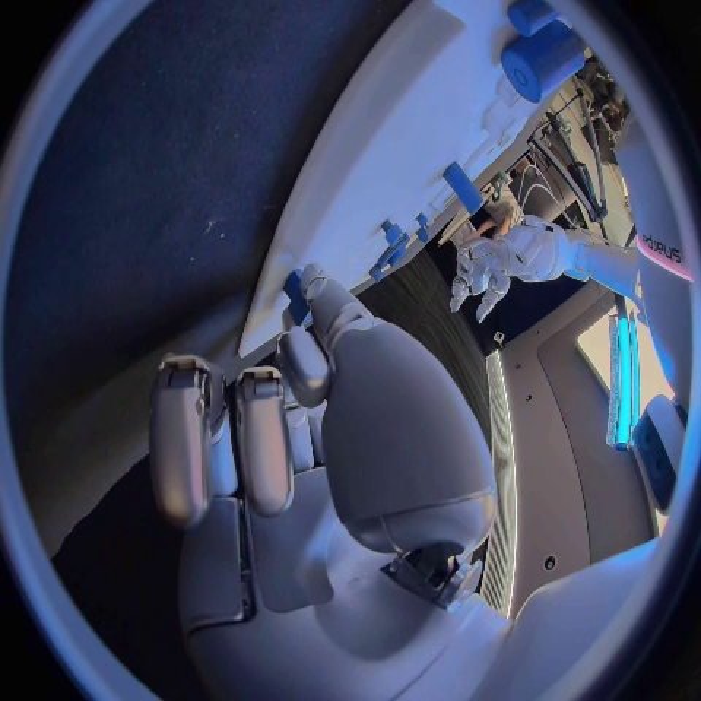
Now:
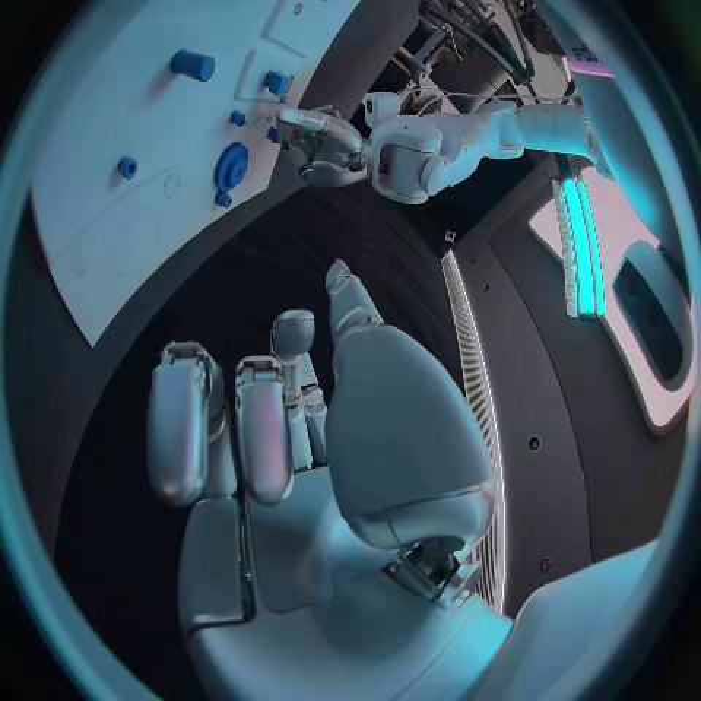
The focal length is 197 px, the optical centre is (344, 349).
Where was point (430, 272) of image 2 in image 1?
[475, 367]
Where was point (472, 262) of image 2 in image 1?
[517, 367]
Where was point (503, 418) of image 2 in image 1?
[524, 532]
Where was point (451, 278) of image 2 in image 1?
[494, 377]
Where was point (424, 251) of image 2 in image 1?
[472, 346]
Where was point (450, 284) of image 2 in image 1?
[492, 382]
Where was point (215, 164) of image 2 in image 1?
[383, 248]
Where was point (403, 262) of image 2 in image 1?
[455, 354]
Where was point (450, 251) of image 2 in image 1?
[496, 352]
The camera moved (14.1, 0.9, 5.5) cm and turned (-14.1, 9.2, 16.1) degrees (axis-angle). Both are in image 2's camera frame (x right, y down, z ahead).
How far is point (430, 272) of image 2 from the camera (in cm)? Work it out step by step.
In image 1: (475, 367)
Lens distortion: too large to triangulate
Depth by eye ≈ 221.4 cm
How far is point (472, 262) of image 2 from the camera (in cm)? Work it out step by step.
In image 1: (517, 367)
Lens distortion: too large to triangulate
Depth by eye ≈ 224.6 cm
